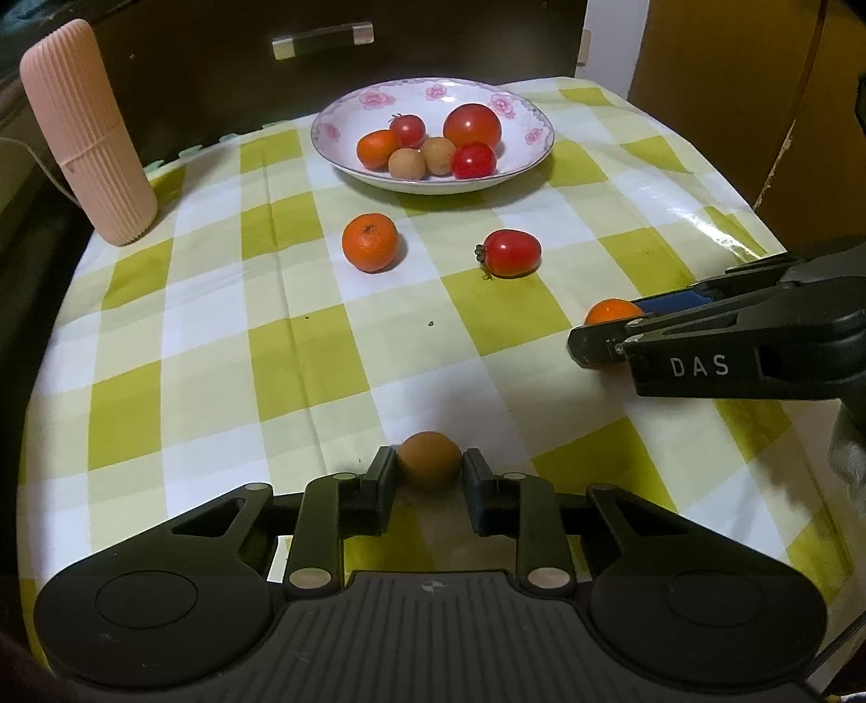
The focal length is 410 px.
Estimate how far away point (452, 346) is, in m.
0.206
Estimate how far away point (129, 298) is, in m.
0.217
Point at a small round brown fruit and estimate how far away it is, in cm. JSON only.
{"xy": [428, 457], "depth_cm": 14.6}
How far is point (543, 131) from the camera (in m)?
0.266
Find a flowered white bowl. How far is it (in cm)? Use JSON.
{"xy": [365, 111], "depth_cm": 30.3}
